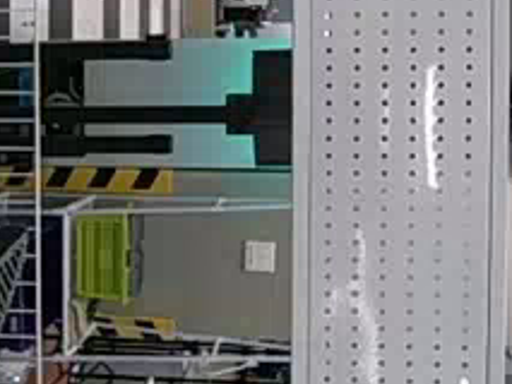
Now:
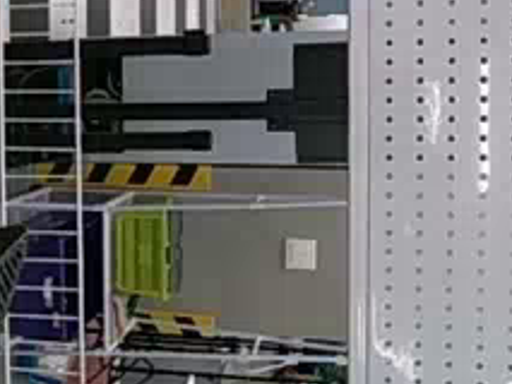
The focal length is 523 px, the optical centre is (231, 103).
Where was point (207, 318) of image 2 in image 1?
[168, 321]
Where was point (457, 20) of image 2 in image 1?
[390, 30]
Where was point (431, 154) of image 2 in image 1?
[366, 153]
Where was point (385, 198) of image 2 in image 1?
[325, 197]
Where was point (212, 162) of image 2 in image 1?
[174, 165]
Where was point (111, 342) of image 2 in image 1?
[70, 346]
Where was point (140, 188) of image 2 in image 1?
[101, 192]
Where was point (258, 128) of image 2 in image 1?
[218, 132]
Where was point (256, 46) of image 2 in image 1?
[216, 52]
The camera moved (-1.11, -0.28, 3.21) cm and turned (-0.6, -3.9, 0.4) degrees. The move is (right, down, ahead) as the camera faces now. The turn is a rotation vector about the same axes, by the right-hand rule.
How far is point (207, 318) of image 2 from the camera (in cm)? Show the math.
Match in image 1: (168, 321)
Lens distortion: small
With the camera's turn undone = (168, 321) rotated by (0.6, 3.9, -0.4) degrees = (206, 314)
Shift in y = 314 − 318 = -4 px, too small to triangulate
Estimated depth ≈ 212.4 cm
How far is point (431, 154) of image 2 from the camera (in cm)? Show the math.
Match in image 1: (366, 153)
Lens distortion: small
With the camera's turn undone = (366, 153) rotated by (0.6, 3.9, -0.4) degrees = (405, 147)
Shift in x = 405 − 431 = -26 px
Pixels from centre = 405 − 231 = 174 px
Depth = (focal length × move right − pixels from centre × move ahead) / shift = (523 × (-1.11) − 174 × 3.21) / (-26) = (-580.53 − 558.54) / (-26) = -1139.07 / (-26) = 43.8 cm
